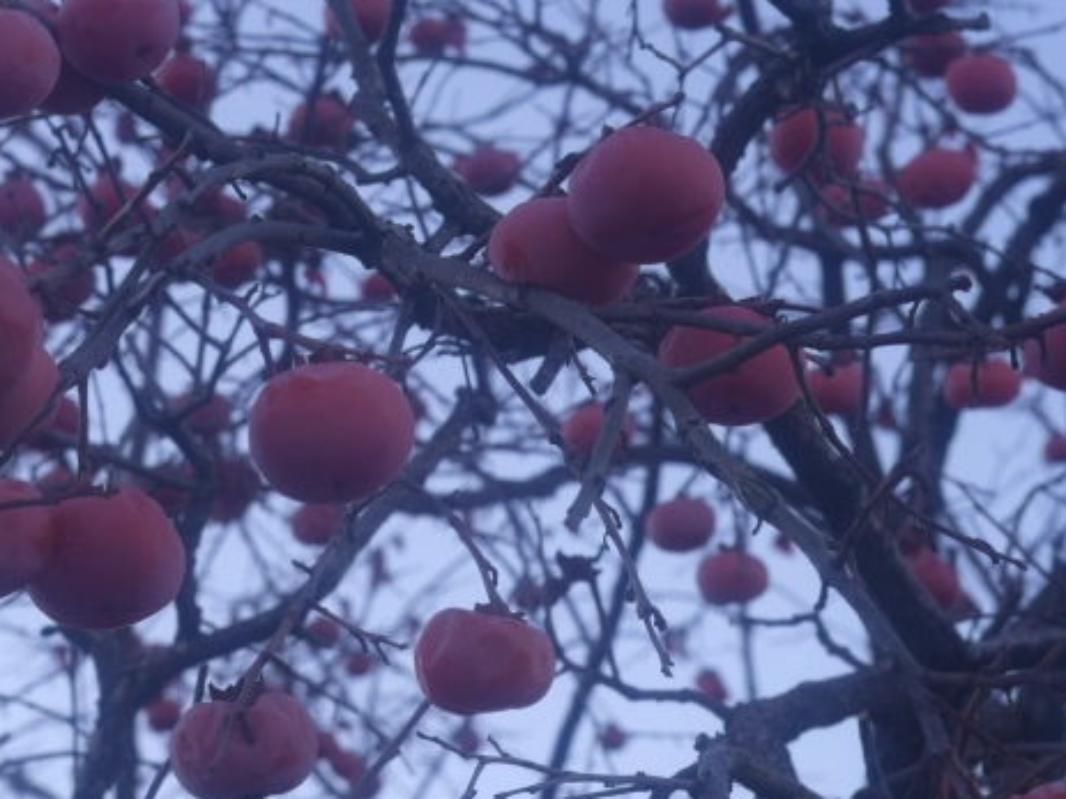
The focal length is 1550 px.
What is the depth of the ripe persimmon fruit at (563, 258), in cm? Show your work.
Opposite edges: (514, 206), (614, 304)
Physical size ≈ 17.5 cm
Size in pixels = sqrt((614 - 514)^2 + (304 - 206)^2) = 140 px
Depth = focal length * physical size / size in pixels = 1550 * 17.5 / 140 = 193.8 cm
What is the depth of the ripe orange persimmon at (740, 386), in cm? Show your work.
Opposite edges: (701, 314), (773, 418)
Physical size ≈ 16.2 cm
Size in pixels = sqrt((773 - 701)^2 + (418 - 314)^2) = 126 px
Depth = focal length * physical size / size in pixels = 1550 * 16.2 / 126 = 199.3 cm
